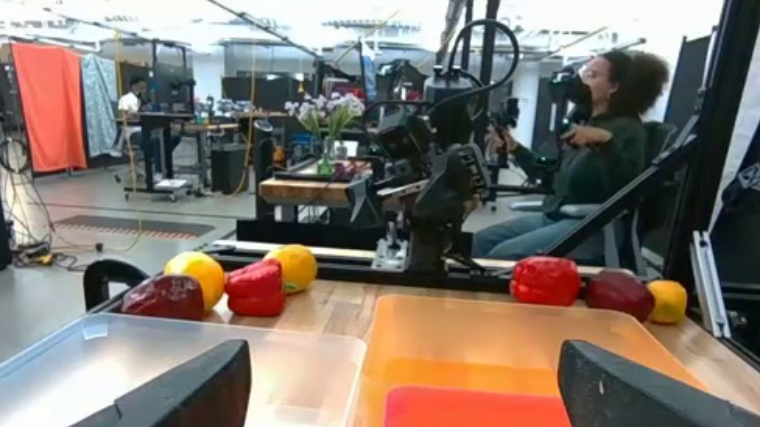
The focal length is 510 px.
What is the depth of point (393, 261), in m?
0.815
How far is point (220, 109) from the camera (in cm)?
515.7
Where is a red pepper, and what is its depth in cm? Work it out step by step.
Position in the image: (545, 275)
Opposite edges: (512, 278), (580, 283)
Size in pixels = sqrt((580 - 512)**2 + (283 - 278)**2) = 68 px
Actual size ~ 8.8 cm
Distance = focal length * actual size / size in pixels = 510 * 8.8 / 68 = 66.0 cm
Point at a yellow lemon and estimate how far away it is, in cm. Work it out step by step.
Position in the image: (193, 264)
Opposite edges: (177, 255), (221, 295)
Size in pixels = sqrt((221 - 177)**2 + (295 - 255)**2) = 59 px
Actual size ~ 7.1 cm
Distance = focal length * actual size / size in pixels = 510 * 7.1 / 59 = 61.4 cm
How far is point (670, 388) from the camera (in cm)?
8.1
